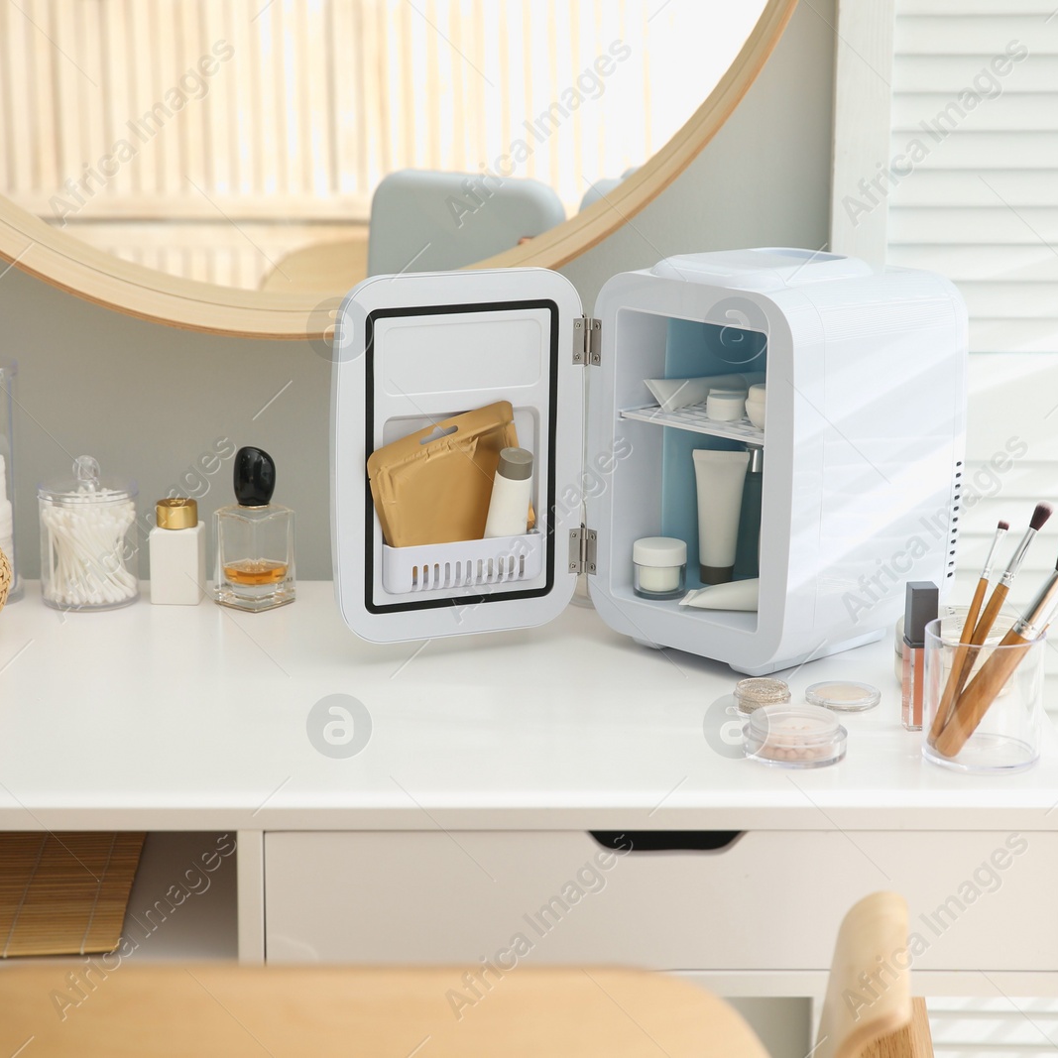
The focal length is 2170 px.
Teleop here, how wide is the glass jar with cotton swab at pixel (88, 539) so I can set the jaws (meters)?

0.07 metres.

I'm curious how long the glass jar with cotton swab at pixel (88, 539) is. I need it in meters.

0.11 metres.

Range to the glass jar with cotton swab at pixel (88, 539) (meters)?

1.51 metres.

